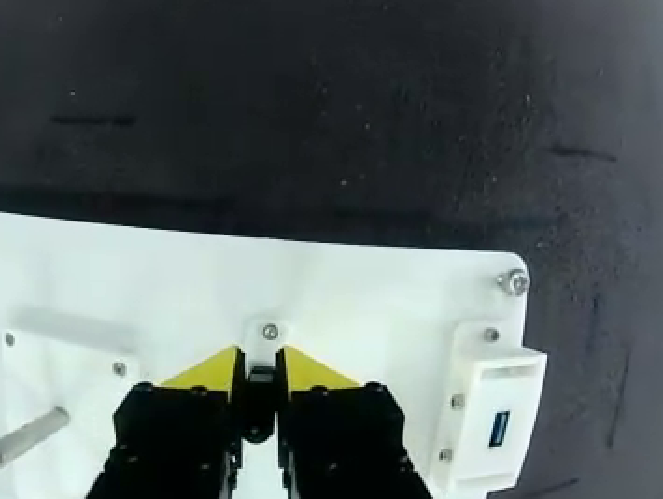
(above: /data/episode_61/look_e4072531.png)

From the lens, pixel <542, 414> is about 146 millimeters away.
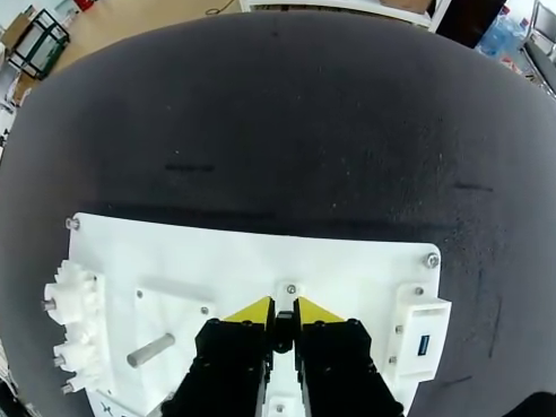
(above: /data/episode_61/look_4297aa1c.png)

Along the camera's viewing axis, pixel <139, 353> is 92 millimeters out.
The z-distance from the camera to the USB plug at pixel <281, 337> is 90 millimeters.
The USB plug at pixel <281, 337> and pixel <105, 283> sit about 146 millimeters from each other.
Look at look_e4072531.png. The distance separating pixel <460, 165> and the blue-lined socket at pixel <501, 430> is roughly 97 millimeters.
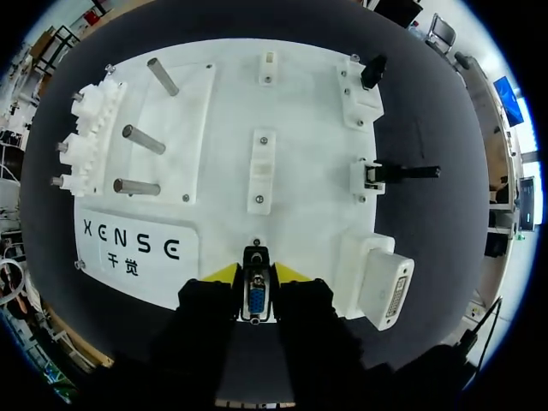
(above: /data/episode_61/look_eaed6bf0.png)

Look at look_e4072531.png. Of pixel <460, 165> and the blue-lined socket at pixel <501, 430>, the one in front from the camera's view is the blue-lined socket at pixel <501, 430>.
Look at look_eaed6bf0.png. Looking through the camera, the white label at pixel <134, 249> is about 116 millimeters away.
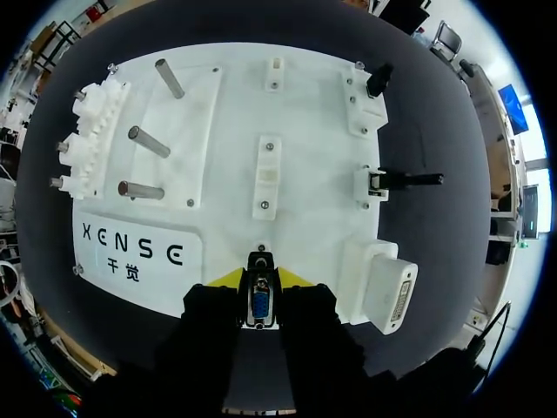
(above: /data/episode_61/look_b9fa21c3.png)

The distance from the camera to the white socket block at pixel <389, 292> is 77 millimeters.
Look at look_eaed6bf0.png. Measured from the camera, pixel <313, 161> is 125 millimeters away.
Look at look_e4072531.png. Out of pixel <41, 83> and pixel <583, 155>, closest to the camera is pixel <41, 83>.
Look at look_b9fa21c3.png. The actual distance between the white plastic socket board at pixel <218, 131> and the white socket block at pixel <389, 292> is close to 152 millimeters.
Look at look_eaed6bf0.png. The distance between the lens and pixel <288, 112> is 124 millimeters.
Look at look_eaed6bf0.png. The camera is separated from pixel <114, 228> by 115 millimeters.
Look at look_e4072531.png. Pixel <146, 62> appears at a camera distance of 132 millimeters.
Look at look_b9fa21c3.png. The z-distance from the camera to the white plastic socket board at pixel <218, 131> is 124 millimeters.
